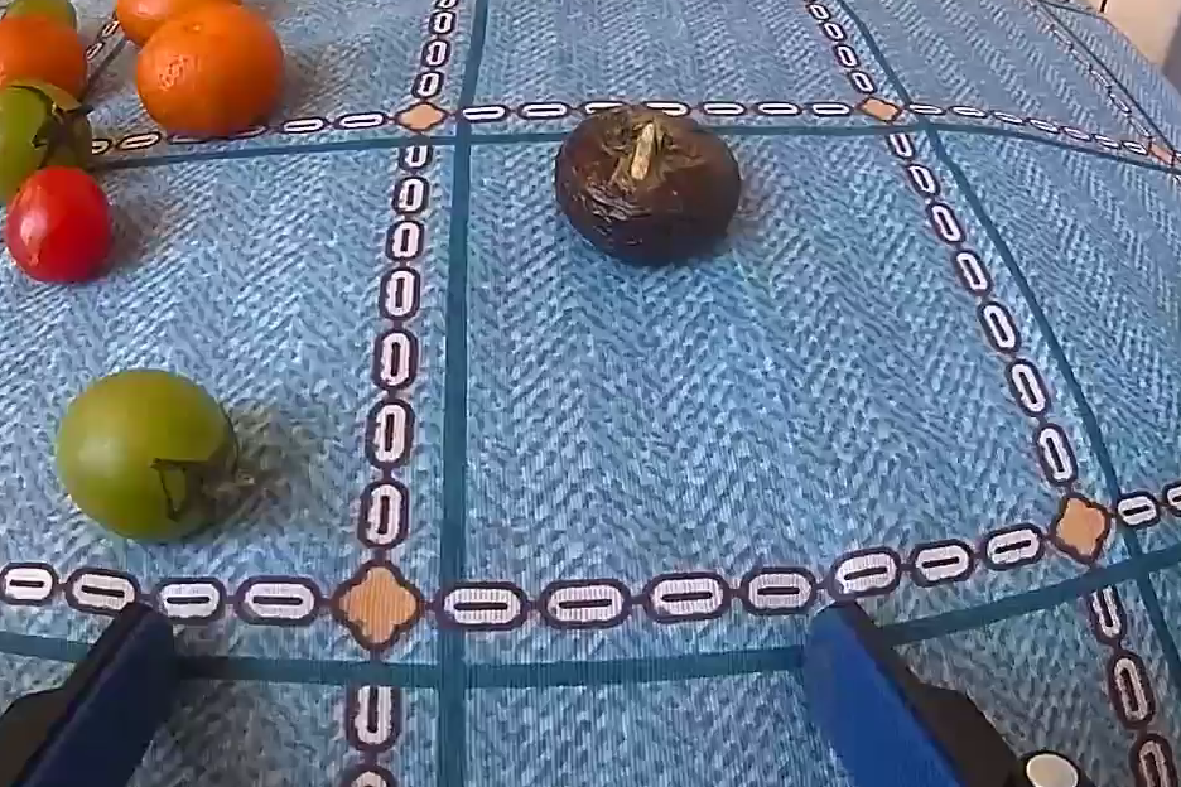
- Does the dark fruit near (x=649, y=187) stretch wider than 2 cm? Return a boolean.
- True
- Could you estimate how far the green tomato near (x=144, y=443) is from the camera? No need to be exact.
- 11 cm.
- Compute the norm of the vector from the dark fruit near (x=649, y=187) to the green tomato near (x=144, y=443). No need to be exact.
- 10 cm.
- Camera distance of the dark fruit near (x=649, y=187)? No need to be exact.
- 14 cm.
